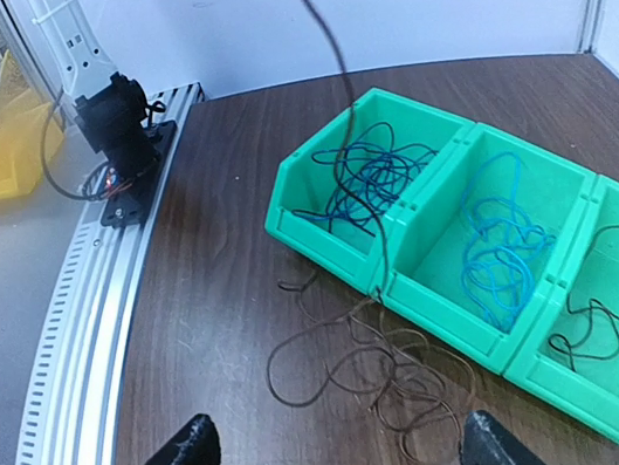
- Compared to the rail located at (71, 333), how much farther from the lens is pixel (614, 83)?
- 3.8 inches
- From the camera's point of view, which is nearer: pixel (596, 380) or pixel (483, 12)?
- Pixel (596, 380)
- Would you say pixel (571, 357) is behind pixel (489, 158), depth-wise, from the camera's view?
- No
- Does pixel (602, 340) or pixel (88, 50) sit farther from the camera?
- Pixel (88, 50)
